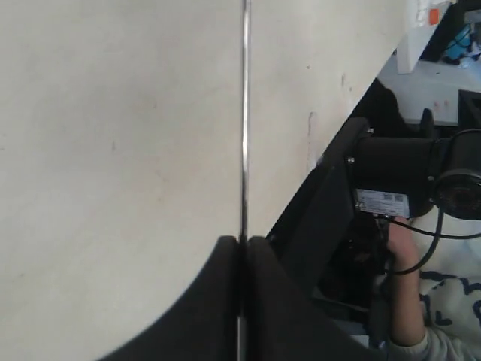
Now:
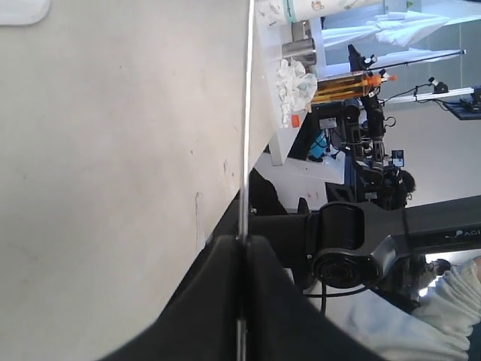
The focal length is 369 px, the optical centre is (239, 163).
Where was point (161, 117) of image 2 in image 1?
[278, 31]
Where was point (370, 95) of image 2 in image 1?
out of view
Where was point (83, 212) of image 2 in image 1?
[203, 137]
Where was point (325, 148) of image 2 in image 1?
[466, 48]
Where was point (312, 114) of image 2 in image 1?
[456, 6]
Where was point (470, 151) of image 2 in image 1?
out of view
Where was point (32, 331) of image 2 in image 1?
[166, 240]
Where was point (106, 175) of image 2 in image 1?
[223, 100]
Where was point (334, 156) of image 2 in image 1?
[475, 57]
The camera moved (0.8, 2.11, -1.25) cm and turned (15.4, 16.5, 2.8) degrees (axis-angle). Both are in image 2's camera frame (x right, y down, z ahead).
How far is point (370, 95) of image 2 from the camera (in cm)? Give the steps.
Match in image 1: out of view, so can't triangulate
Depth by eye ≈ 132.3 cm
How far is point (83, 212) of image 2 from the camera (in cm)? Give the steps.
Match in image 1: (203, 137)
Lens distortion: small
Corrected for the turn = (203, 137) rotated by (-15.4, -16.5, -2.8) degrees = (88, 245)
Parallax in y = 245 − 212 = 33 px
Pixels from centre = 245 − 163 = 82 px
Depth = (focal length × move down − pixels from centre × move ahead) / parallax = (369 × 2.11 − 82 × (-1.25)) / 33 = (778.59 − (-102.5)) / 33 = 881.09 / 33 = 26.7 cm
